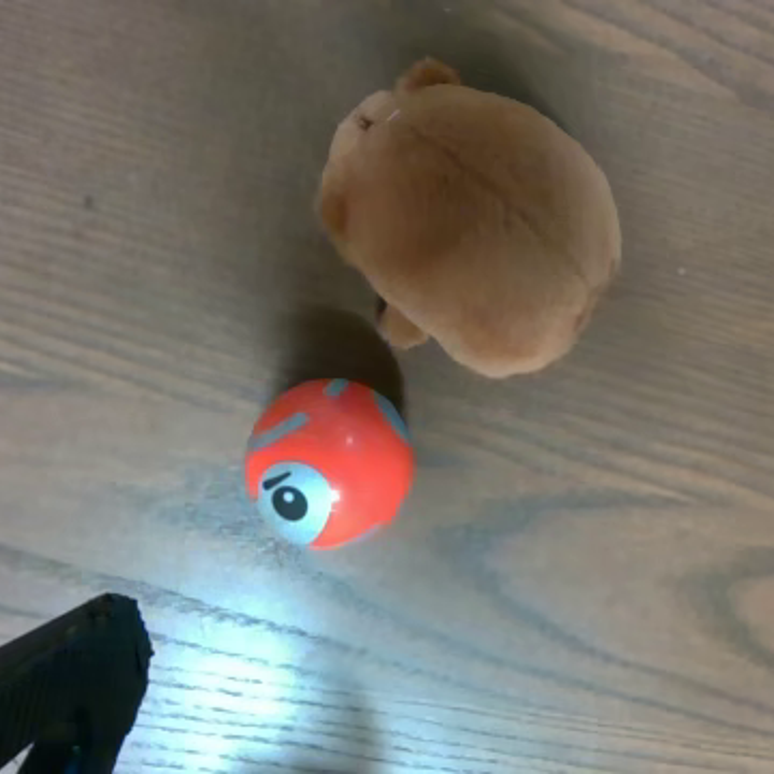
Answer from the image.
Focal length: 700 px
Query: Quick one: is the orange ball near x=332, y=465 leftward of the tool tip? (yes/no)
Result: yes
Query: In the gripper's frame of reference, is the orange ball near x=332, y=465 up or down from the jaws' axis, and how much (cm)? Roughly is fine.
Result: down 5 centimetres
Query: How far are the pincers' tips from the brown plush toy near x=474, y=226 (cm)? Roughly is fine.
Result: 14 centimetres
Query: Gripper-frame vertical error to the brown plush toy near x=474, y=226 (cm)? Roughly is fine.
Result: up 2 centimetres
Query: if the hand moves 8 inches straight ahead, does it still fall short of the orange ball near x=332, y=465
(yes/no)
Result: no
